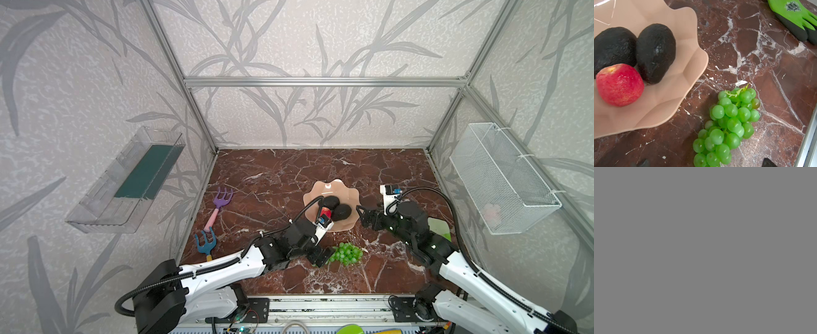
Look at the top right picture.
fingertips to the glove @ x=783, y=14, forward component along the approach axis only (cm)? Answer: About 32.8 centimeters, forward only.
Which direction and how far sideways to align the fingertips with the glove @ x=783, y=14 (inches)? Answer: I'd say 8.6 inches right.
